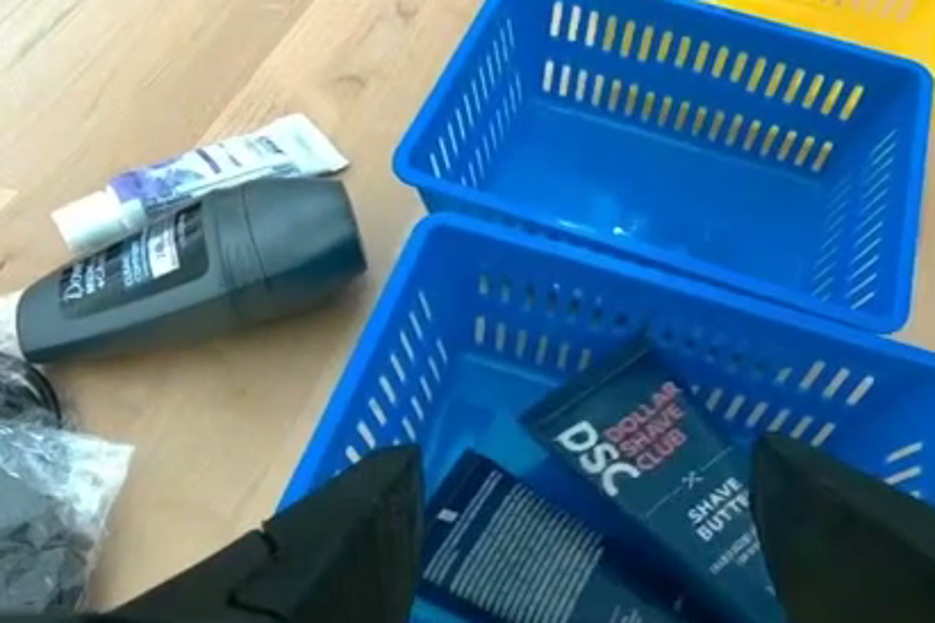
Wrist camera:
**Suppose someone nudged the dark bottle seen at (192,273) closer to the gripper. In the camera's view, would it shift left or right?**
right

**Scanning this photo from top to bottom, which do you reach first, the dark bottle seen at (192,273) or the small tube seen at (203,171)?**
the small tube

**From the camera's perspective, should a hand pushing the dark bottle seen at (192,273) sideways away from the gripper start on its left or right side?**
right

